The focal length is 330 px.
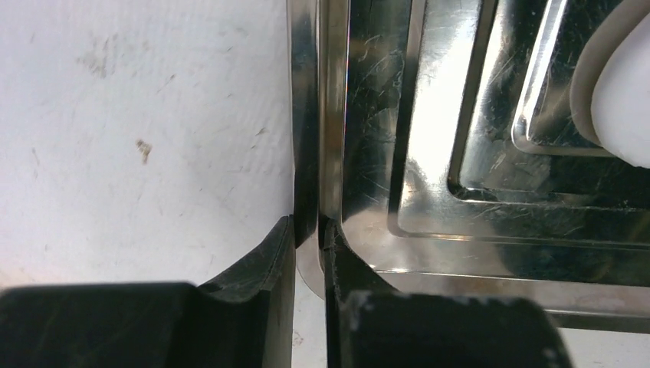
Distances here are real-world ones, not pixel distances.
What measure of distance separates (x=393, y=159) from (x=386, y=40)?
0.046m

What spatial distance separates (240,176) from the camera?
14.7cm

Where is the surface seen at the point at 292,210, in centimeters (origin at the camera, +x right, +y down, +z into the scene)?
(-1.4, 1.0, 15.3)

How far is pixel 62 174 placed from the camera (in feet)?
0.500

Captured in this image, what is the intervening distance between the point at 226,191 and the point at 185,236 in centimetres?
3.6

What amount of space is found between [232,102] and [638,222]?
18.0 centimetres

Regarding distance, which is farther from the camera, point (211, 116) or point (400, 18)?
point (211, 116)

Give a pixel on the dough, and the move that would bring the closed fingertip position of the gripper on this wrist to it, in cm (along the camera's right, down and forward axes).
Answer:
(624, 92), offset (10.1, -4.7, -4.5)

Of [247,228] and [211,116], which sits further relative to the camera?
[247,228]

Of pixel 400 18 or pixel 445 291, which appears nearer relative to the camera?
pixel 400 18

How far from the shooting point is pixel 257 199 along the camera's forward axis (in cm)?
15.1

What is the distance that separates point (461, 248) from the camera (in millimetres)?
156

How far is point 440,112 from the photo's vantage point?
128 millimetres

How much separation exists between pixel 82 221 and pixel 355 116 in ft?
0.476

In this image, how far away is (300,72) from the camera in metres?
0.121

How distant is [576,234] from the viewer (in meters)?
0.147

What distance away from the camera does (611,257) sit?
0.152 metres

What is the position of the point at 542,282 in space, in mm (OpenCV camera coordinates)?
(108, 46, 161)
